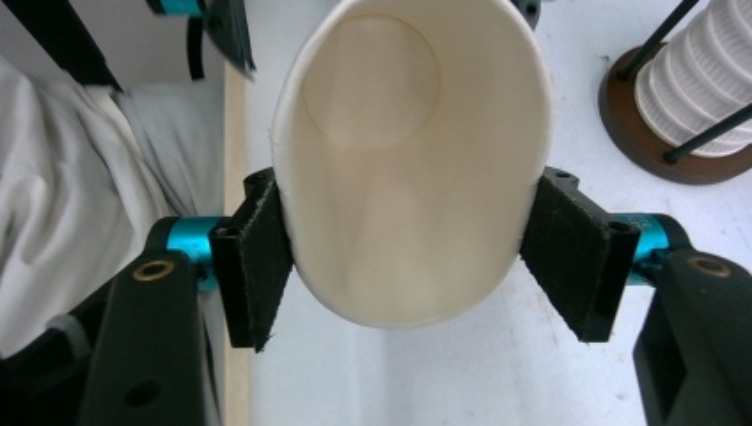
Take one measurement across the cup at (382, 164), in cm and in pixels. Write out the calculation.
True size ≈ 6.6 cm
Opposite edges: (274, 164), (543, 164)
Size in the image = 543 − 274 = 269 px
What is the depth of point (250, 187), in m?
0.093
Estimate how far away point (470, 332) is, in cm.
21.0
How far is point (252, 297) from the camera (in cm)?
7.7
